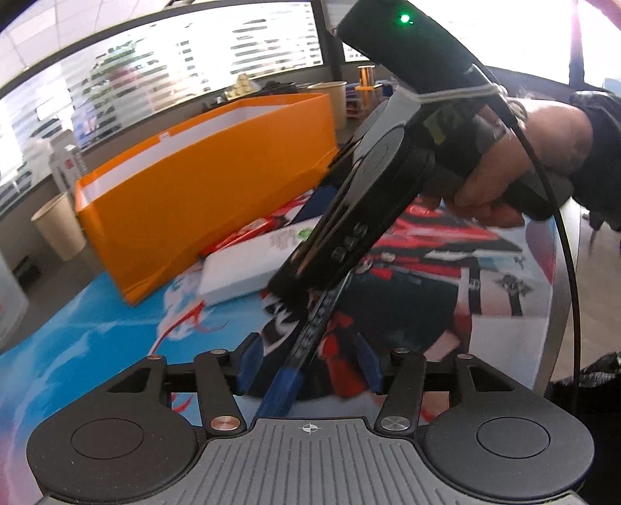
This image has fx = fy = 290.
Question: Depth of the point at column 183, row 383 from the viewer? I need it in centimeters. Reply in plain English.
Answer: From the lens, the point at column 183, row 383 is about 8.7 cm away.

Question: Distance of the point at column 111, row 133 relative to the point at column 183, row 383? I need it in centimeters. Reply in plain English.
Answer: A straight line from the point at column 183, row 383 to the point at column 111, row 133 would be 53.7 cm long.

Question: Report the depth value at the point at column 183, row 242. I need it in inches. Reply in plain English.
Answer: The depth of the point at column 183, row 242 is 9.2 in.

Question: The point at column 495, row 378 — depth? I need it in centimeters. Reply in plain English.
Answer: In this image, the depth of the point at column 495, row 378 is roughly 7.3 cm.

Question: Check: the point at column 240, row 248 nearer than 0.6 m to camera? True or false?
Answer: true

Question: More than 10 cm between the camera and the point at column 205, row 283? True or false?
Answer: true

